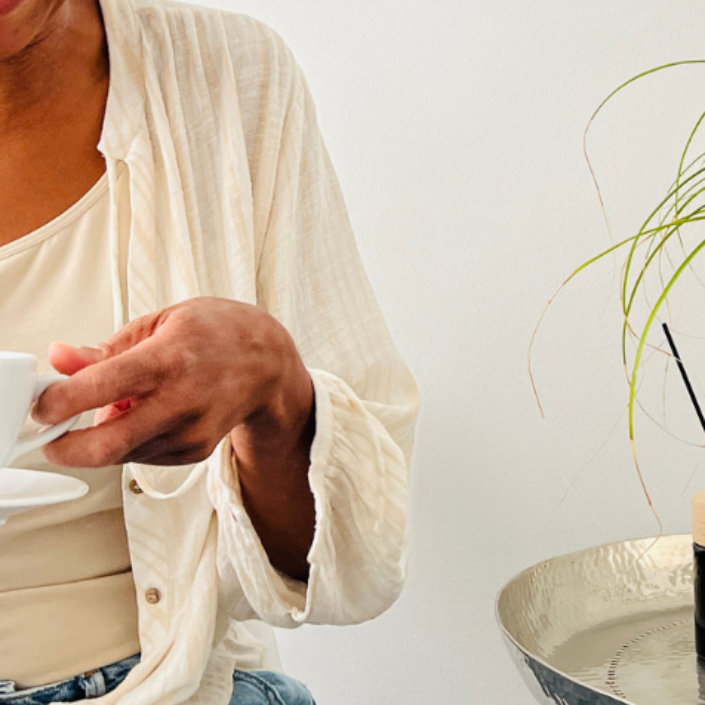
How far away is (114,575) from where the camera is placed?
0.98 metres

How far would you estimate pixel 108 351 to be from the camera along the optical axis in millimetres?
765

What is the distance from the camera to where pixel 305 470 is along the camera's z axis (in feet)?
2.96

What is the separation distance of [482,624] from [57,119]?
636mm

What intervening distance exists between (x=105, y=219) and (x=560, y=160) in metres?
0.48

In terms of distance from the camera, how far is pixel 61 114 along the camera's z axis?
40.6 inches

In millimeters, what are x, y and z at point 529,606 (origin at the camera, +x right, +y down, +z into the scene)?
(126, 179, 1041)

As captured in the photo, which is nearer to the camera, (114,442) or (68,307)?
(114,442)

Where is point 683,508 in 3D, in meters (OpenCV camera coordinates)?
(0.30, 0.14, 1.31)

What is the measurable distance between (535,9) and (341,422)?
56 centimetres

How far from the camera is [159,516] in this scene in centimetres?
96

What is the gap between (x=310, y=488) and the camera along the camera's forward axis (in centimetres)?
89

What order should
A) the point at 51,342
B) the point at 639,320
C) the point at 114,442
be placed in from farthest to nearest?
the point at 639,320, the point at 51,342, the point at 114,442

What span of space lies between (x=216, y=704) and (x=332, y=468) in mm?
203

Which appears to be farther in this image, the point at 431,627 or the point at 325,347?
the point at 431,627

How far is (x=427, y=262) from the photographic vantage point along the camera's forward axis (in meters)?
1.34

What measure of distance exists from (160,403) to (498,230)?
0.64 metres

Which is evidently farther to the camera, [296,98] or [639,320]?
[639,320]

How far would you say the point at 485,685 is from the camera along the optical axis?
1380 millimetres

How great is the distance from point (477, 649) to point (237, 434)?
1.89 ft

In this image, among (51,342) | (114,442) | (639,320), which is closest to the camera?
(114,442)

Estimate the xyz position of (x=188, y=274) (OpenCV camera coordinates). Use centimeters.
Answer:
(-11, -5, 97)

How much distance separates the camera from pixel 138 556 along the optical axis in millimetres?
955
